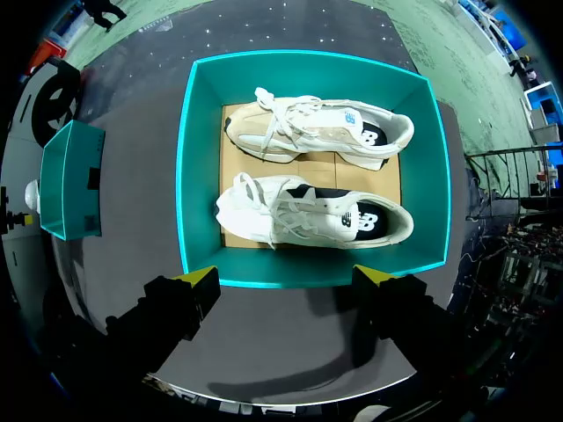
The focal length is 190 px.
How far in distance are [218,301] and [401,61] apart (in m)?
0.736

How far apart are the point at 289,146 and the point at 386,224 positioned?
191mm

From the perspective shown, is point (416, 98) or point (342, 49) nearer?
point (416, 98)

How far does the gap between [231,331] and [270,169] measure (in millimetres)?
363

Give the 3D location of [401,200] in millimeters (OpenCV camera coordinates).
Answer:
(235, -5, 326)

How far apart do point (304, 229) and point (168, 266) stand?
12.31 inches

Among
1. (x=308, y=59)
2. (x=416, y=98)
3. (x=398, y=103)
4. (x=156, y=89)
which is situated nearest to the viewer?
(x=308, y=59)

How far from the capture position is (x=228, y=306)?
0.332 metres

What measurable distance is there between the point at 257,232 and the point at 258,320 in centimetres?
22.4

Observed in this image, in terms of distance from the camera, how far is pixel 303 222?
230 mm

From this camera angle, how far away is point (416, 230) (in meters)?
0.274

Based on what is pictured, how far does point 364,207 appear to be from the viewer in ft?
0.853

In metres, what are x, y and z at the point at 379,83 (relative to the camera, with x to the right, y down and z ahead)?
(0.155, -0.197, 0.233)

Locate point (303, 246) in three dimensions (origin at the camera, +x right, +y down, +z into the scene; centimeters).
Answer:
(3.1, 8.0, 33.0)

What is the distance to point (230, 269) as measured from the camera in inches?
8.84

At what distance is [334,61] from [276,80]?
97mm

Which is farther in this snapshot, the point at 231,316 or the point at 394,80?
the point at 231,316

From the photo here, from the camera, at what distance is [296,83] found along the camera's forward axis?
0.849 feet

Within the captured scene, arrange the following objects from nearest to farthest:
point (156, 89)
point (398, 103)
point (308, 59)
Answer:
point (308, 59) → point (398, 103) → point (156, 89)

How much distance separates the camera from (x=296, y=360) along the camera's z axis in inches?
13.29

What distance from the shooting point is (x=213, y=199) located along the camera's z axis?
29.3 cm

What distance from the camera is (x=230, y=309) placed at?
13.08 inches

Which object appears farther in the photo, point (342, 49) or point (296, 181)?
point (342, 49)
